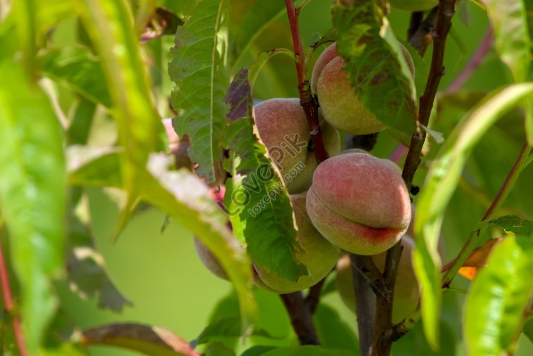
[request] Does a 4 inches opening suffice to grasp the unripe peach at (x=358, y=203) across its width? True or false?
[reply] true
[request] Does a 2.7 inches opening suffice to grasp the green peach at (x=344, y=95) across its width? True or false?
[reply] true
[request] Does a 2 inches opening suffice to grasp the green leaf at (x=258, y=191) across its width? True or false?
[reply] true
[request] What's the distance from my viewpoint to the unripe peach at (x=358, y=203)? Give it in inches.
[reply] 16 inches
[request] Could you estimate how far the green peach at (x=344, y=95) is from the camera? Give it in inches.
[reply] 17 inches
[request] Estimate how far from the lens the green leaf at (x=258, y=191) is. Give it in inches.
[reply] 17 inches
